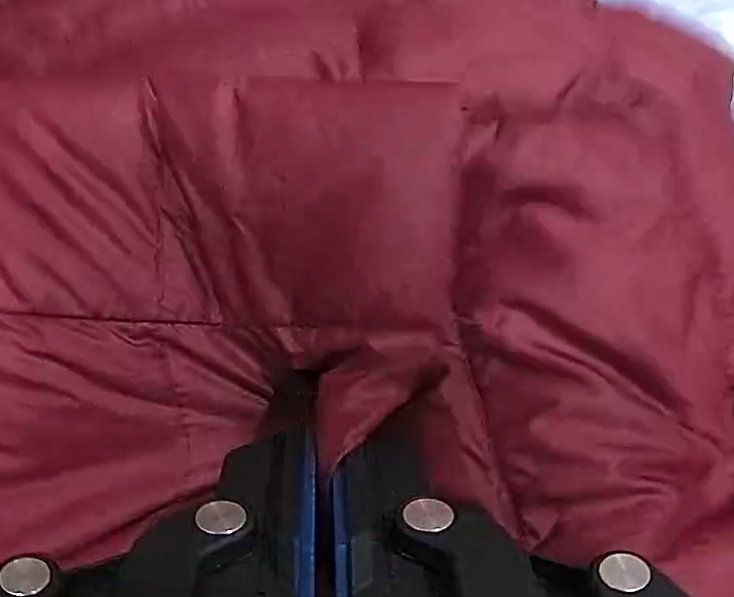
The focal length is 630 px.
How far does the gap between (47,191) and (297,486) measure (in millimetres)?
102

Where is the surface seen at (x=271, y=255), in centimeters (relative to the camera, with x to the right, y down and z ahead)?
(-2.1, -0.9, 13.6)

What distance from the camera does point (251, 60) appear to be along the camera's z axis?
0.149m

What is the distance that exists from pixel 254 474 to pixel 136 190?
0.082m

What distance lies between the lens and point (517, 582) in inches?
2.78

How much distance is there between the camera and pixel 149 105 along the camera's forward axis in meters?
0.143

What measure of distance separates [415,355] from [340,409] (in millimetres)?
23

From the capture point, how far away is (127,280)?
139mm

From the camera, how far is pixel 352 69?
15.2 cm

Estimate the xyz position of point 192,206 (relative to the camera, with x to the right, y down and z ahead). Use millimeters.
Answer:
(-41, -21, 141)

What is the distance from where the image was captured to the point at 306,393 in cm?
11.3

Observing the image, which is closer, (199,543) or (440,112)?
(199,543)

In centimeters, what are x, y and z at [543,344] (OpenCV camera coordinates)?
(3.5, 1.0, 12.2)

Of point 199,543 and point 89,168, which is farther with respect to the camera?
point 89,168

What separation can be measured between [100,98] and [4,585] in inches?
4.73

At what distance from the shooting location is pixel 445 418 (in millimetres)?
117

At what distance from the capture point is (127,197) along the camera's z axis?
0.466ft

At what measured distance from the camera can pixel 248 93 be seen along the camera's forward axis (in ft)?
0.461

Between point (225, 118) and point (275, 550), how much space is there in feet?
0.325

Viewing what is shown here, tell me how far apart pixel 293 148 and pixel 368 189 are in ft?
0.066
